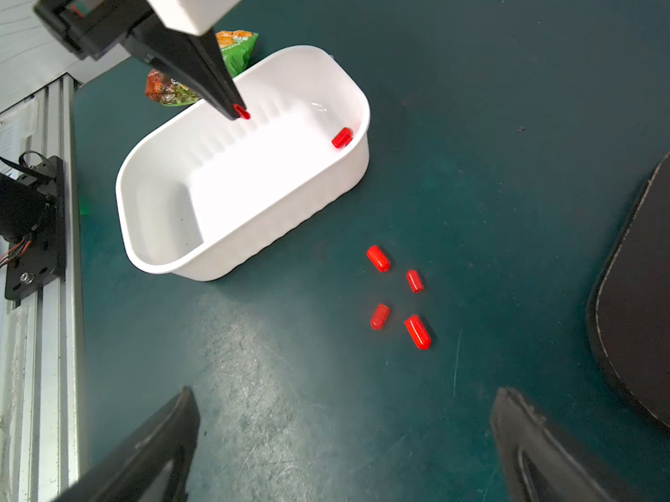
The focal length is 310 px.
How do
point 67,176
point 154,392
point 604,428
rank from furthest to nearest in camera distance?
point 67,176, point 154,392, point 604,428

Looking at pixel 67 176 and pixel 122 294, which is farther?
pixel 67 176

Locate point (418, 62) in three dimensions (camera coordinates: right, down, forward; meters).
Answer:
(0.105, -0.222, 0.378)

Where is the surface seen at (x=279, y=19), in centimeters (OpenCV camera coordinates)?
(-9.0, -35.5, 49.0)

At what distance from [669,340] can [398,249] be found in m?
0.191

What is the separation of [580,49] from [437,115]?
6.67 inches

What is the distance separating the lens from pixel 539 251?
25.9 cm

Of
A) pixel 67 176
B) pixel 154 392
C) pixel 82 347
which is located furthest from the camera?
pixel 67 176

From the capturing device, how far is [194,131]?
351 millimetres

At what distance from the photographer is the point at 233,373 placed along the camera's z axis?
0.283 m

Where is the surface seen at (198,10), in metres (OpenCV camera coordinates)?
(-0.073, -0.120, 0.160)

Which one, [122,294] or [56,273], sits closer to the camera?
[122,294]

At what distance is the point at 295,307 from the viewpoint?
292 millimetres

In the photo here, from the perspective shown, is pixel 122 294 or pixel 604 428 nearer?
pixel 604 428

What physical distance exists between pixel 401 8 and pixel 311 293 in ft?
1.320

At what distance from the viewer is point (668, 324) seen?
0.204m

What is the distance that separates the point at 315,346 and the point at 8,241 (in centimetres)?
42.8

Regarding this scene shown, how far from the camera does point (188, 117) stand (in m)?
0.340

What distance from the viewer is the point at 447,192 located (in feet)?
0.985

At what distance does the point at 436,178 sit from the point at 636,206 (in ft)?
0.512

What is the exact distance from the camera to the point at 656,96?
0.286m

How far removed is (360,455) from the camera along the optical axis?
236 mm

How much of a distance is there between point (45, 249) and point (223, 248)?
0.280 m
